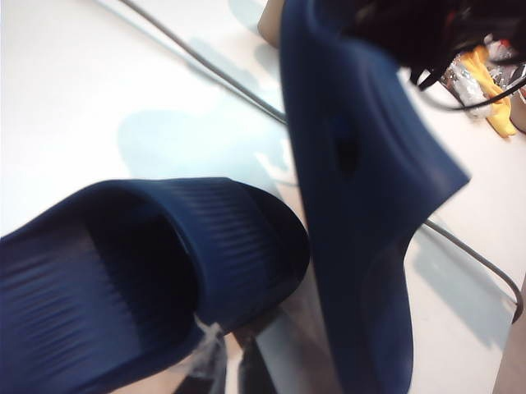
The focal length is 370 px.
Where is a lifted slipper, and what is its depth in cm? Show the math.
Location: (352, 190)
Endpoints: (302, 204), (467, 175)
Span in the image = √((467 − 302)² + (204 − 175)²) = 168 px
True span ≈ 8.5 cm
Distance from the camera = focal length × true span / span in the image = 370 × 8.5 / 168 = 18.7 cm
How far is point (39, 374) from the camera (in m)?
0.171
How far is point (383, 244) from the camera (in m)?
0.190
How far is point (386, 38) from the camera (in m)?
0.266
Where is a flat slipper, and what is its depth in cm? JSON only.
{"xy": [124, 271], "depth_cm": 22.0}
